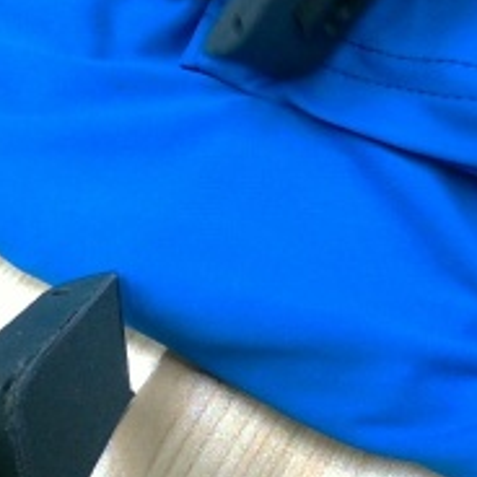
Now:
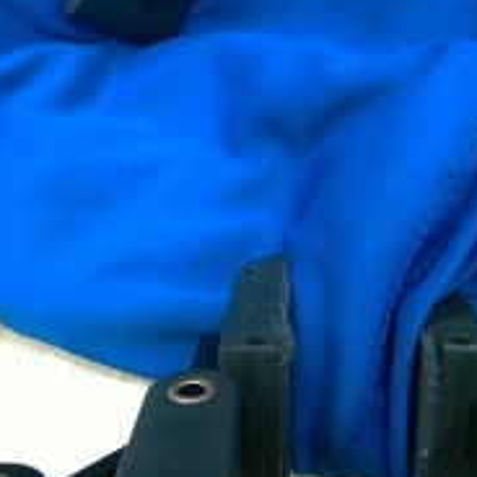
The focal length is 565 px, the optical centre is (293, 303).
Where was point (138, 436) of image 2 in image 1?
on the gripper
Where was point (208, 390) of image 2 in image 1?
on the gripper
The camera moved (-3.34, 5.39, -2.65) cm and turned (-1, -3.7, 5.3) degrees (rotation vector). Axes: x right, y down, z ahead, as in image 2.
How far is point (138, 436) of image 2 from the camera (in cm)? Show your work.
In image 1: it moves with the camera, so can't triangulate
Depth ≈ 6.5 cm
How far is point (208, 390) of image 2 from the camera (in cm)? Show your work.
In image 1: it moves with the camera, so can't triangulate
Depth ≈ 7.3 cm
